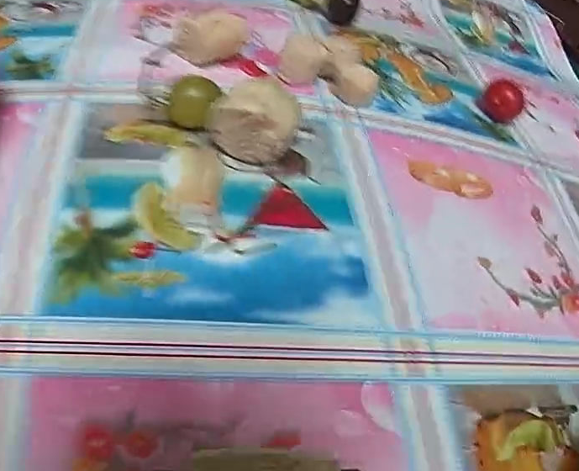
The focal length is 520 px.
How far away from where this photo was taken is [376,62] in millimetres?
343

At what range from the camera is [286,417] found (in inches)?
6.09

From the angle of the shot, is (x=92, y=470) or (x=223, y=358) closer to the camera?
(x=92, y=470)

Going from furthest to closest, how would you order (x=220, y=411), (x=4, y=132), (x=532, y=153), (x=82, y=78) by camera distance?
(x=532, y=153) → (x=82, y=78) → (x=4, y=132) → (x=220, y=411)

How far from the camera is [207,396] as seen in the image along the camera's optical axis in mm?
153

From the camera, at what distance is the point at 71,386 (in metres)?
0.14

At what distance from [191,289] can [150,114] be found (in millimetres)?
105

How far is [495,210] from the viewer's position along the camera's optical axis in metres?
0.26

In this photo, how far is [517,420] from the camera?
0.18m

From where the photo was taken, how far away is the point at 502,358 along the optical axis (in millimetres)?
196

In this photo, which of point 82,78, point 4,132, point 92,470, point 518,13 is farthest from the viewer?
point 518,13

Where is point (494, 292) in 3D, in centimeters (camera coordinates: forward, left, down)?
(22.1, -9.3, 2.2)

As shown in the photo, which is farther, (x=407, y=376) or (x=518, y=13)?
(x=518, y=13)

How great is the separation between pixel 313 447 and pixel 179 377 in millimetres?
48

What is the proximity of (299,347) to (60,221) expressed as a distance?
0.10 m

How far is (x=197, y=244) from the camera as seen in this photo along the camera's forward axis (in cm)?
19.3

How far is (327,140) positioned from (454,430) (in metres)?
0.15

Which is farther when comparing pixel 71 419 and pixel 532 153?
pixel 532 153

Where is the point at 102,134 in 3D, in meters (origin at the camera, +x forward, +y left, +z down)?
(0.224, 0.083, -0.049)

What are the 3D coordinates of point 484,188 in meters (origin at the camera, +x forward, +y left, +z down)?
(0.273, -0.107, -0.029)

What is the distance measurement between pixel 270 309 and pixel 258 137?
0.250ft

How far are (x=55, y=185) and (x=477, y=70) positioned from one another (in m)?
0.34

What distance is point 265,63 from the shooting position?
30.0cm
